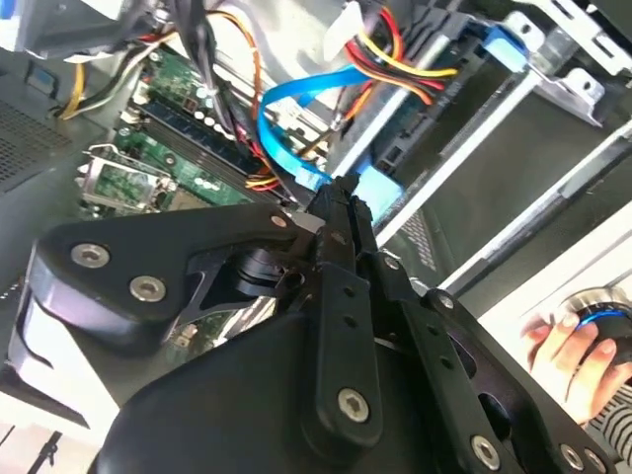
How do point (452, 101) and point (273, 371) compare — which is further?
point (452, 101)

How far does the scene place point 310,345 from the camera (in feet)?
0.25

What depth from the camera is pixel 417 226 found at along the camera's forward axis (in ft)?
0.93

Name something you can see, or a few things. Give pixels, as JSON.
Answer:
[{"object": "flat blue disk wire", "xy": [297, 94]}]

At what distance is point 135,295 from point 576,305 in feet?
1.50

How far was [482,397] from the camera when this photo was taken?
9.8 centimetres

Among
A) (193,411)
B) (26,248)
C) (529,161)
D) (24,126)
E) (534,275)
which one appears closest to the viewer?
(193,411)

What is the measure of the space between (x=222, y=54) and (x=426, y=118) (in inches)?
7.84

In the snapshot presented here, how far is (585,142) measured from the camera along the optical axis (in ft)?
0.60

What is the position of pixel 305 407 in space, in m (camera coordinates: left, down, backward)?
(0.001, 0.028, -0.063)

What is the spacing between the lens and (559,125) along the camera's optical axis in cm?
21.6

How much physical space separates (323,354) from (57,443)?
151.5 cm

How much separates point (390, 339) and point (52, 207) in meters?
0.33

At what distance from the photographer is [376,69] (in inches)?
6.53

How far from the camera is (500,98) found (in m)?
0.17

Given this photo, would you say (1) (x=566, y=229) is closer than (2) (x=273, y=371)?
No

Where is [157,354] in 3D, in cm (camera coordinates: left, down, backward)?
(2.8, 2.2, -7.1)

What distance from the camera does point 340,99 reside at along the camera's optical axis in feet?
1.02
